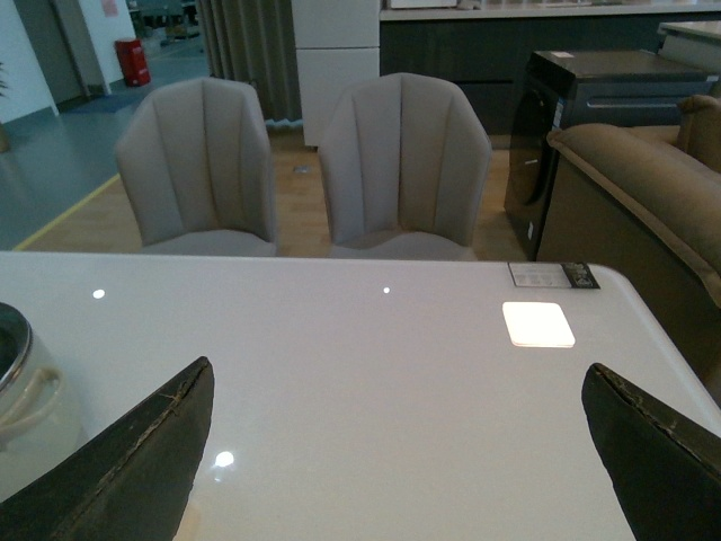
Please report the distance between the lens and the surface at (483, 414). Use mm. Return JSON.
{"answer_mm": 532}

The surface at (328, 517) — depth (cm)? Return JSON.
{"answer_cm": 42.8}

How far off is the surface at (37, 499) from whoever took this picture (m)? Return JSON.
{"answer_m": 0.061}

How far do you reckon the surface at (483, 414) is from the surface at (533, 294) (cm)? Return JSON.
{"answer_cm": 27.4}

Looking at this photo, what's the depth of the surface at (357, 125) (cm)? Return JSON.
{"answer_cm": 117.5}

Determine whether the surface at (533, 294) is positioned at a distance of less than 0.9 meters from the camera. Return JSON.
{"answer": true}

